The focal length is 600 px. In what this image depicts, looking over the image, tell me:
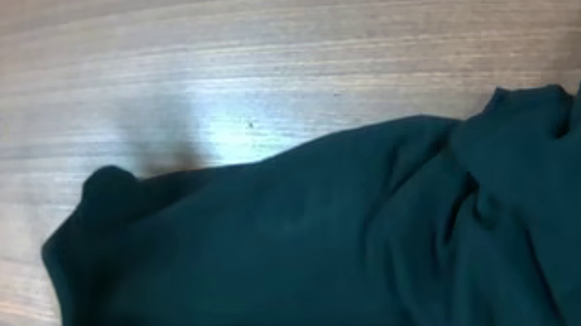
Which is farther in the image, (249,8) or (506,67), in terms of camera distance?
(249,8)

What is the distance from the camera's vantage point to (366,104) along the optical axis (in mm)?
395

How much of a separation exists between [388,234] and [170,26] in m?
0.28

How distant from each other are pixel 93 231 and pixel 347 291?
8.15 inches

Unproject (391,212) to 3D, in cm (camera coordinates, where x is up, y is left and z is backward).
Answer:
(-2.8, -5.7, -33.4)

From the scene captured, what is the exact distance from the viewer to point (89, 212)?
17.58 inches

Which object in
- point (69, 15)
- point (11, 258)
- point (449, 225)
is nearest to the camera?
point (449, 225)

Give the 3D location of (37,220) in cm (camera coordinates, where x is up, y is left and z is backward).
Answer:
(-5.0, 22.2, -52.9)

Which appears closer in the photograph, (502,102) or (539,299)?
(539,299)

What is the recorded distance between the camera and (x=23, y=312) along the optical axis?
506mm

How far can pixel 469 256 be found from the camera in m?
0.30

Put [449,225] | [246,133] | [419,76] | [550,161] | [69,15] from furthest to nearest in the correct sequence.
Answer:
[69,15]
[246,133]
[419,76]
[449,225]
[550,161]

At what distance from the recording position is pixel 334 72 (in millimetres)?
413

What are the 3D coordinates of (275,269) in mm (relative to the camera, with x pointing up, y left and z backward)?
(-64, 9, -363)

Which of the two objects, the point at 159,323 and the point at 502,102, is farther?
the point at 159,323

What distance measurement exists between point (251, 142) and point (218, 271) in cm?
9.9

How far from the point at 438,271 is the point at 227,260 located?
134 millimetres

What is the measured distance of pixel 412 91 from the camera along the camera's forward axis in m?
0.38

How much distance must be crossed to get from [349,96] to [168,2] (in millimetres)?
209

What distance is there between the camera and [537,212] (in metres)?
0.28

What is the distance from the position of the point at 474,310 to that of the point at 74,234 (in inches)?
11.70

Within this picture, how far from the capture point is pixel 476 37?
0.37 metres

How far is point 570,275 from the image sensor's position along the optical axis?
0.28 metres
